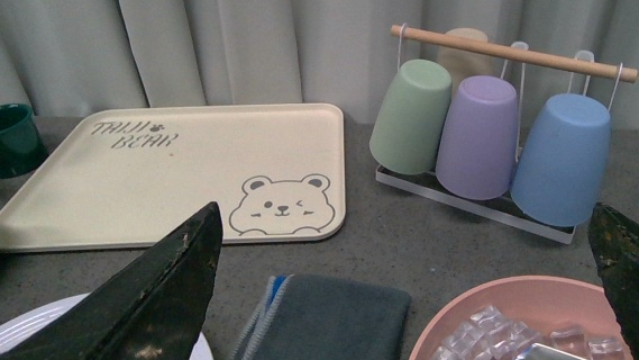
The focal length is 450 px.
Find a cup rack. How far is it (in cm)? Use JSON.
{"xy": [500, 209], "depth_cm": 48.9}
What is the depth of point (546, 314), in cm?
34.6
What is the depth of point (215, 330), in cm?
38.0
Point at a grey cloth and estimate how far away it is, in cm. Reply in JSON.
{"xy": [318, 326], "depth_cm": 36.5}
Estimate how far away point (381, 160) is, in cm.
47.9
